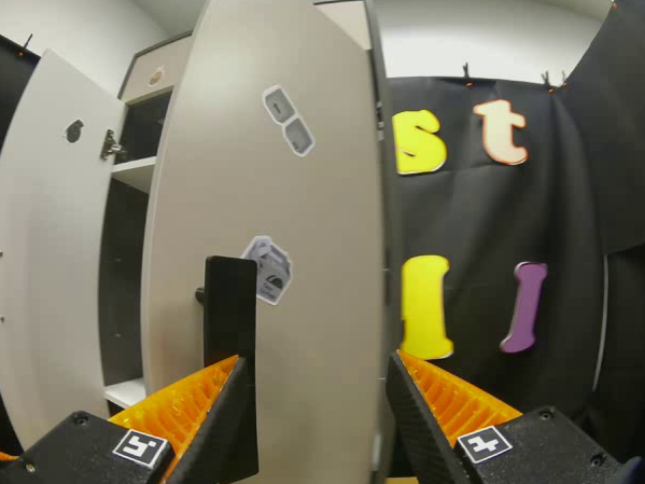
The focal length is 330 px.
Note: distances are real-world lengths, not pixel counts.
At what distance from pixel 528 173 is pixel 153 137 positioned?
98.8 centimetres

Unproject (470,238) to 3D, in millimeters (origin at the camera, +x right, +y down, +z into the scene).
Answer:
(377, -10, 772)

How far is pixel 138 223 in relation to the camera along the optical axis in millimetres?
603

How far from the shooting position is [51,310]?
1.197 feet

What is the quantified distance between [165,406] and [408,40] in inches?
56.02

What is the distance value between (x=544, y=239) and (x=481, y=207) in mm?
228

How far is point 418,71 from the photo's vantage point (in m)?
0.952

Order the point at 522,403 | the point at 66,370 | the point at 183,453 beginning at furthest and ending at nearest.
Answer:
the point at 522,403, the point at 66,370, the point at 183,453

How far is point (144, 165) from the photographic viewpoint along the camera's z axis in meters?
0.482

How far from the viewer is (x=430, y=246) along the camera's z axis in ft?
2.576

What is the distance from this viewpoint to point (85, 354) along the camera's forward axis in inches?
16.82

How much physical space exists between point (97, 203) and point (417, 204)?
72.6 cm

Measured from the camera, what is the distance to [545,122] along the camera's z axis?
79.1 centimetres

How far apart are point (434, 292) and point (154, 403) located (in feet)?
2.489

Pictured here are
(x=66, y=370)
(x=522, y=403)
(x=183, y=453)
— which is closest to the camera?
(x=183, y=453)

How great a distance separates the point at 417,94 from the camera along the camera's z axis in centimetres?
85.6

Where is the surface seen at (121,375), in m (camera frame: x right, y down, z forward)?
(-0.407, 0.310, 0.510)

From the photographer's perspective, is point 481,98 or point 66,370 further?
point 481,98

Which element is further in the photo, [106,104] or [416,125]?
[416,125]

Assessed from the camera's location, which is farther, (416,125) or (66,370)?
(416,125)

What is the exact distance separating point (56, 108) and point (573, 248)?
1.270 meters

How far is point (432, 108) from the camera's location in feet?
2.763

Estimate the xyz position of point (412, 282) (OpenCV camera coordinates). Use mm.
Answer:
(223, 113, 776)
